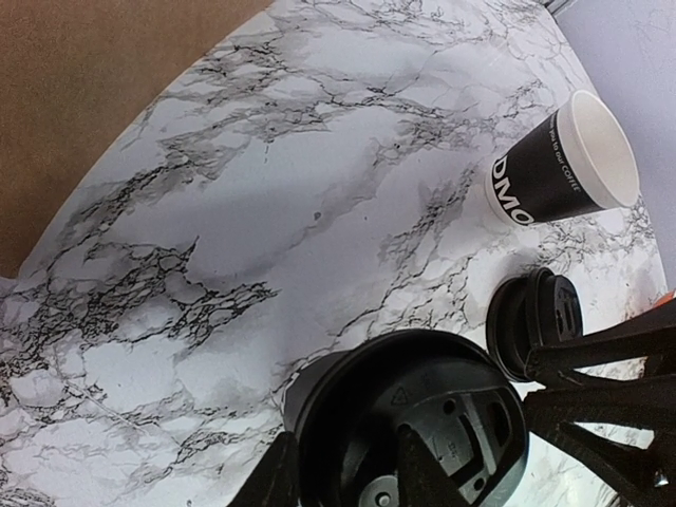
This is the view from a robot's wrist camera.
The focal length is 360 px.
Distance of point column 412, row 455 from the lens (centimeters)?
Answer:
7.7 centimeters
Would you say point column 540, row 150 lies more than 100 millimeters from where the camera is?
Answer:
yes
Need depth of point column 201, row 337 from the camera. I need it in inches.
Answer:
7.5 inches
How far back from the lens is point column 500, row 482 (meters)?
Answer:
0.103 meters
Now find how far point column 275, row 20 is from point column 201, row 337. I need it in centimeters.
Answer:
25.3 centimeters
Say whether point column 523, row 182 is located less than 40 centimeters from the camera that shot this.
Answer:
yes
